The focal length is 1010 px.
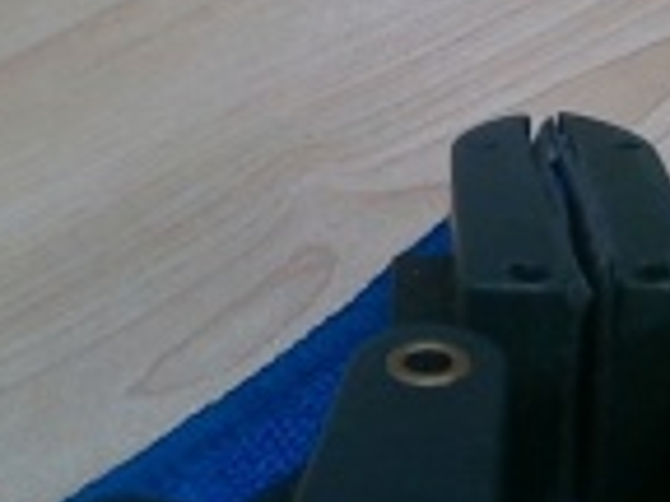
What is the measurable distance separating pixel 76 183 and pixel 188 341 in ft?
0.109

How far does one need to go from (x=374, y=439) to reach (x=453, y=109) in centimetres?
11.9

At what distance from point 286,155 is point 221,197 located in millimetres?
13

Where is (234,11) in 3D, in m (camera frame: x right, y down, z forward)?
(-0.018, -0.044, 0.185)

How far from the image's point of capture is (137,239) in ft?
0.538

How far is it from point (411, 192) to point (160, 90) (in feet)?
0.154

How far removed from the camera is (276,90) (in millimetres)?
178

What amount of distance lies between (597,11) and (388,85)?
0.046 meters

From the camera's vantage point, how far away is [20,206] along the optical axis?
16.5 cm

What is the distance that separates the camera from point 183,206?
167mm

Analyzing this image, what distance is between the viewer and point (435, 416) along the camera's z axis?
0.069 metres

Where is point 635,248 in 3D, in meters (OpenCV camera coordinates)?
(0.026, 0.000, 0.085)

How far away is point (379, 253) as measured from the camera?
165 millimetres

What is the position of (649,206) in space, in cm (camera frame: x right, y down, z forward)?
(3.0, -0.4, 9.3)

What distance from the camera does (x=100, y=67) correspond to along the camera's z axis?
0.583 ft

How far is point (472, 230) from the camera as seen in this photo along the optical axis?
0.091 m

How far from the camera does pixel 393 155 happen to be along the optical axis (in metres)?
0.173
